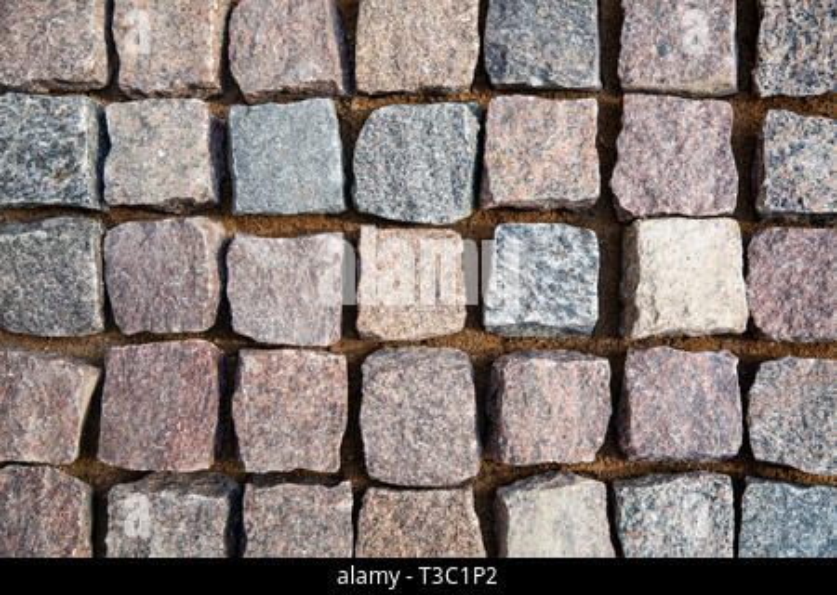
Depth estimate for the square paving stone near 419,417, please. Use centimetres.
Its depth is about 74 centimetres.
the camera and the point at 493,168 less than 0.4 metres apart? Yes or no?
No
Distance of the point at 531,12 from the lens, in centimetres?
Somewhere near 74 centimetres.
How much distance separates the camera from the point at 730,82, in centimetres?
It's roughly 75 centimetres from the lens.
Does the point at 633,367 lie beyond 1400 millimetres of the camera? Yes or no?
No
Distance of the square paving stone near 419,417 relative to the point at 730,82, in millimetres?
roughly 355 millimetres
